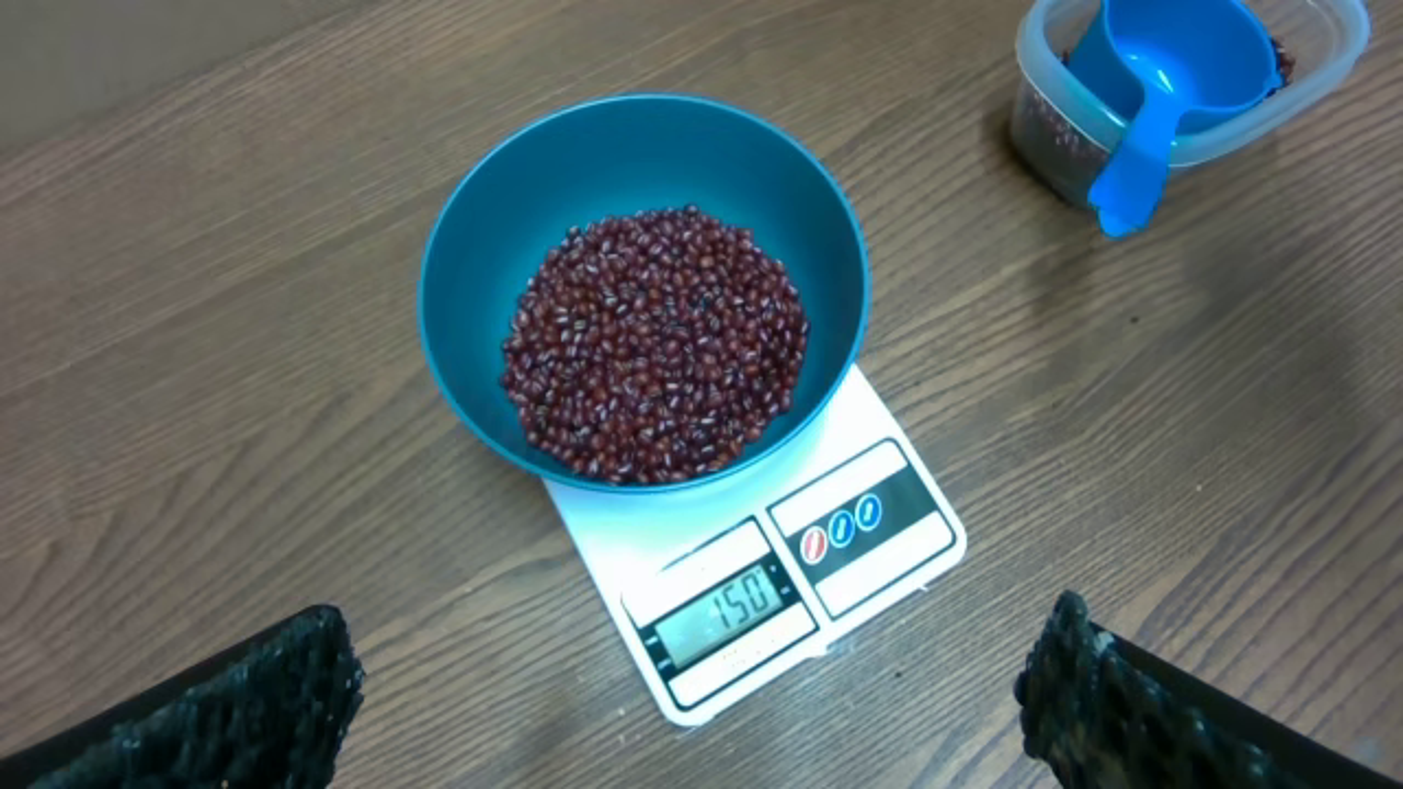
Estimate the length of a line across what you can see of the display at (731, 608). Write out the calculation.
Physical size ≈ 5.2 cm
Opposite edges: (666, 646), (773, 585)
Size in pixels = √((773 - 666)² + (646 - 585)²) = 123 px
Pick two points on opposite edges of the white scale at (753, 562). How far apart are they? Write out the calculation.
Physical size ≈ 15.1 cm
Opposite edges: (608, 611), (916, 457)
Size in pixels = √((916 - 608)² + (611 - 457)²) = 344 px
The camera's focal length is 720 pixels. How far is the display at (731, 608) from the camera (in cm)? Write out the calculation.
Depth = focal length · physical size / size in pixels = 720 · 5.2 / 123 = 30.4 cm
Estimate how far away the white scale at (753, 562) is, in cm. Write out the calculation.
Depth = focal length · physical size / size in pixels = 720 · 15.1 / 344 = 31.6 cm
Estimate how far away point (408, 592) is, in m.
0.323
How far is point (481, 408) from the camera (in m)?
0.272
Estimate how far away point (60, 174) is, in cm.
41.4
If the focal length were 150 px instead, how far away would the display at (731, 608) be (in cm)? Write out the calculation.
Depth = focal length · physical size / size in pixels = 150 · 5.2 / 123 = 6.3 cm
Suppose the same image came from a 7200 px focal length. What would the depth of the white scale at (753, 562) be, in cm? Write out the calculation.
Depth = focal length · physical size / size in pixels = 7200 · 15.1 / 344 = 316.0 cm
